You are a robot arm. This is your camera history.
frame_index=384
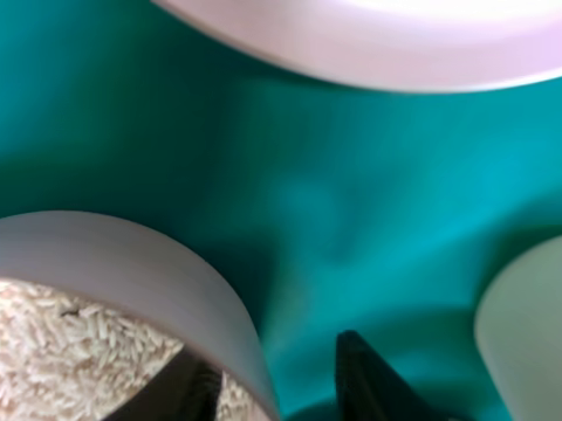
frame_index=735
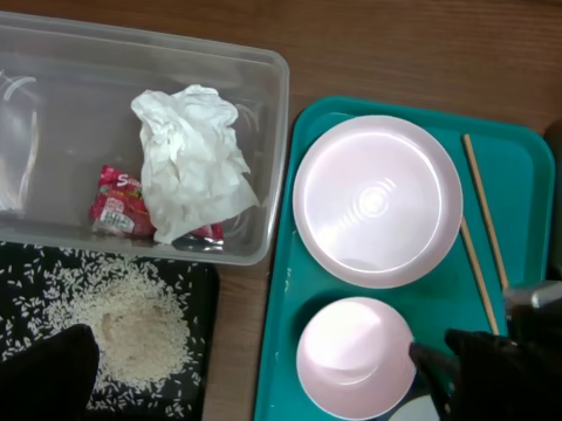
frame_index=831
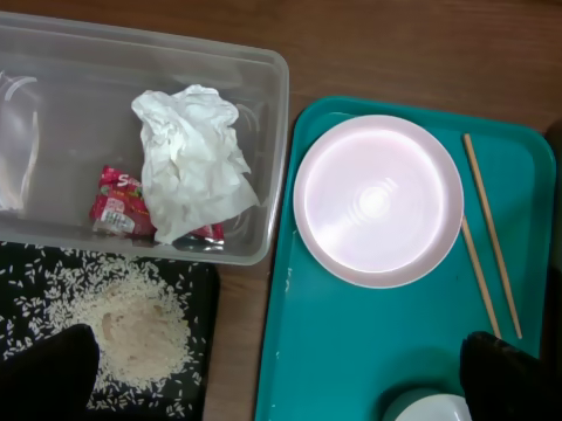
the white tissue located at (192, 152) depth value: 0.375 metres
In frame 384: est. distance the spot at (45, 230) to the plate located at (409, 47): 0.092 metres
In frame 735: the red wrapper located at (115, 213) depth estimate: 0.376 metres
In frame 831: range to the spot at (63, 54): 0.376 metres
